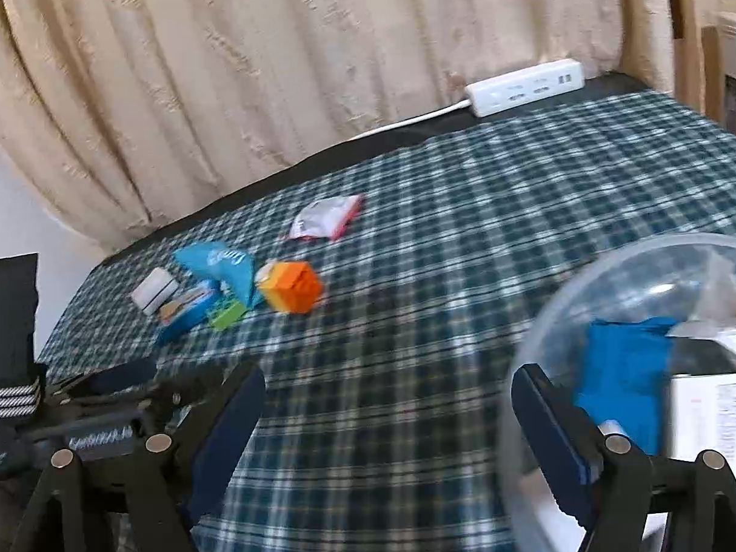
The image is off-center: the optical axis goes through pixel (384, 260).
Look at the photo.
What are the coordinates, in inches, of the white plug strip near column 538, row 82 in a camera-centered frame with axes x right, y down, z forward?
(8.7, -10.4, 18.3)

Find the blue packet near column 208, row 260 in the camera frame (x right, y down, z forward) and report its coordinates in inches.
(-6.7, -0.2, 12.9)

